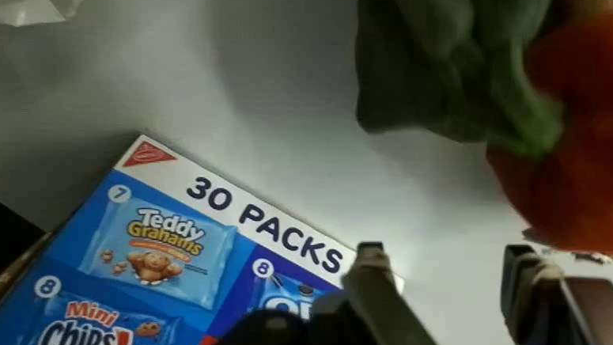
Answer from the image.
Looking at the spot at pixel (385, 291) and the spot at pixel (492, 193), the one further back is the spot at pixel (492, 193).
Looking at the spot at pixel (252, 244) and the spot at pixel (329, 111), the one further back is the spot at pixel (252, 244).
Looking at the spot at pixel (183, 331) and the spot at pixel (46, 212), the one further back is the spot at pixel (46, 212).
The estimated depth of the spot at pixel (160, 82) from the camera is 42 cm.
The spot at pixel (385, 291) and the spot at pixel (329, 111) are 25 cm apart.
